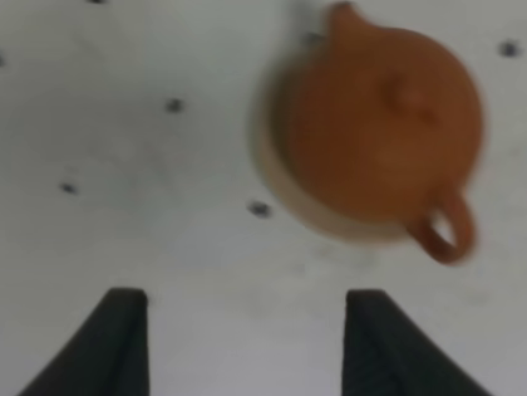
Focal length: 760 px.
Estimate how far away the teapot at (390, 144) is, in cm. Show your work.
True size: about 8.7 cm
Opposite edges: (355, 218), (439, 44)
Apparent size = sqrt((439 - 355)^2 + (218 - 44)^2) = 193 px
Depth = focal length * true size / apparent size = 760 * 8.7 / 193 = 34.3 cm
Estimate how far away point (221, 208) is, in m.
0.37
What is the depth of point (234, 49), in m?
0.39
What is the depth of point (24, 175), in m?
0.38
